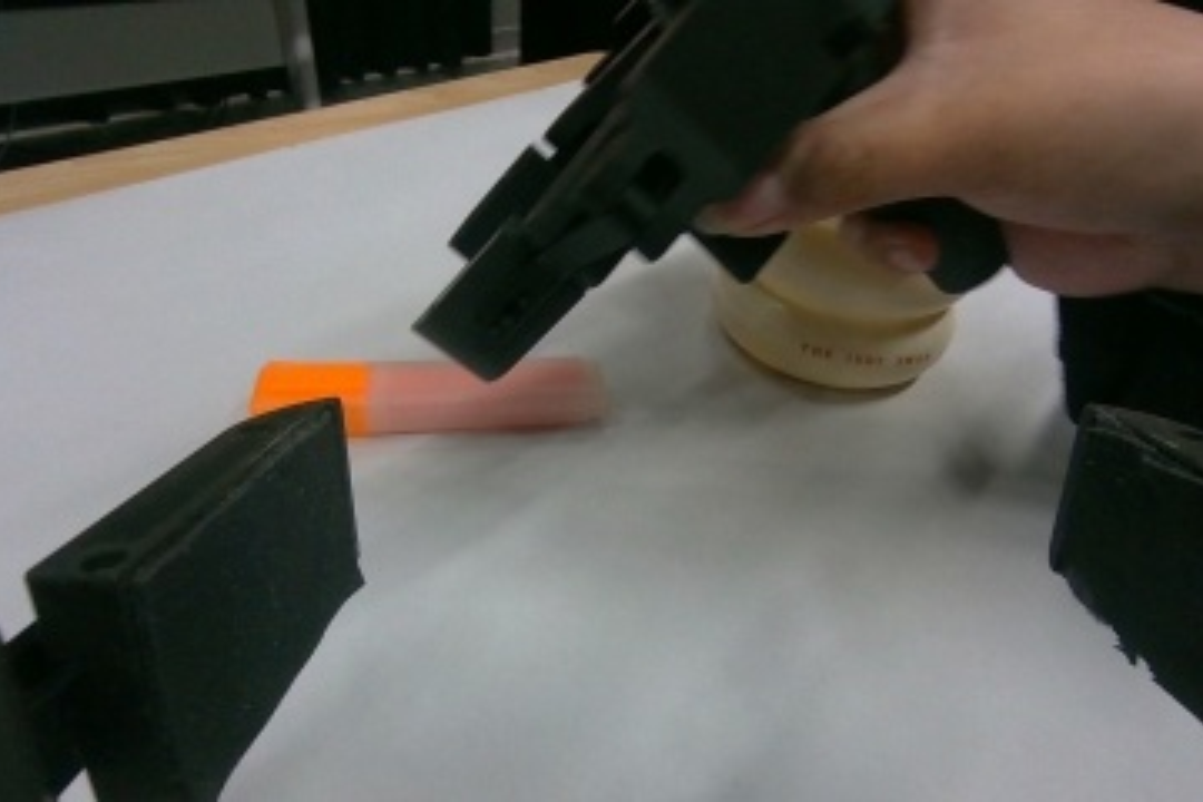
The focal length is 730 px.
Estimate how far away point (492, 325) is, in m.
0.169
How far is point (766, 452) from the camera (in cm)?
25.9
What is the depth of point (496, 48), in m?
2.565
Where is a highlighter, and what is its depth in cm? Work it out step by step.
Pixel: (429, 395)
Opposite edges: (252, 400), (602, 395)
Apparent size = √((602 - 252)² + (400 - 395)²) = 350 px
True size ≈ 11.3 cm
Distance from the camera = focal length × true size / apparent size = 730 × 11.3 / 350 = 23.6 cm
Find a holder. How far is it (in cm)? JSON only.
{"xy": [837, 329], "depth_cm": 26.8}
